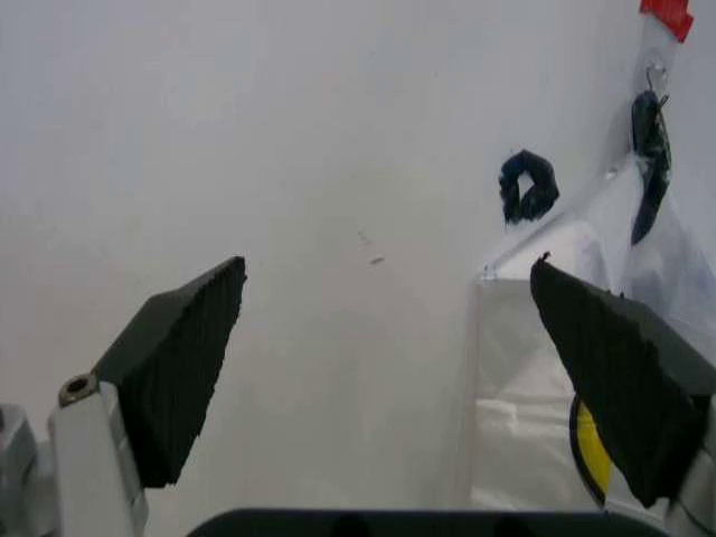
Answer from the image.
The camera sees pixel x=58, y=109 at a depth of 27.5 cm.
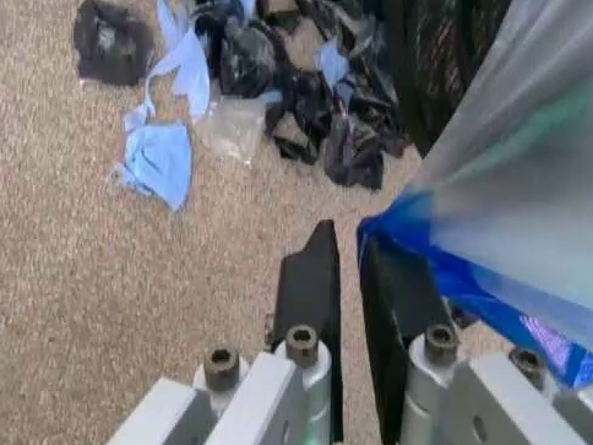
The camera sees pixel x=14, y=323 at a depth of 26.9 cm.
